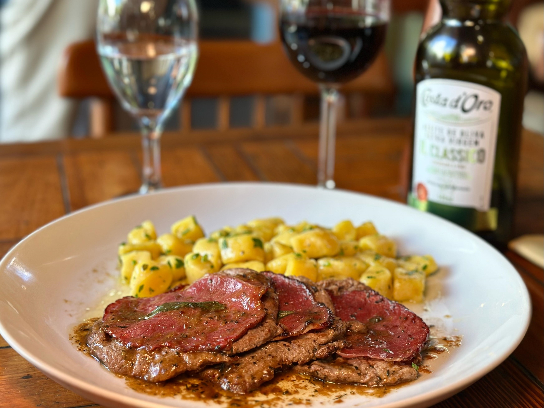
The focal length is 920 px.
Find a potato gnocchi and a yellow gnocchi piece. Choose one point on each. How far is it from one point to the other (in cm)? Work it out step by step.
Potato gnocchi: pixel (270, 254), depth ≈ 58.9 cm
Yellow gnocchi piece: pixel (340, 267), depth ≈ 56.7 cm
Gap in the image plane ≈ 4.4 cm
Depth gap = 58.9 - 56.7 = 2.2 cm
Distance = sqrt(gap in the image plane^2 + depth gap^2) = sqrt(4.4^2 + 2.2^2) = 4.9 cm
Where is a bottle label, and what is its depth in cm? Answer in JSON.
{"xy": [454, 142], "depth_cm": 60.5}
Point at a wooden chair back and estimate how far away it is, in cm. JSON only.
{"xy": [213, 81], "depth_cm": 100.6}
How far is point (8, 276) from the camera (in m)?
0.517
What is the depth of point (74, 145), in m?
0.857
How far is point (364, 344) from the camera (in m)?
0.483
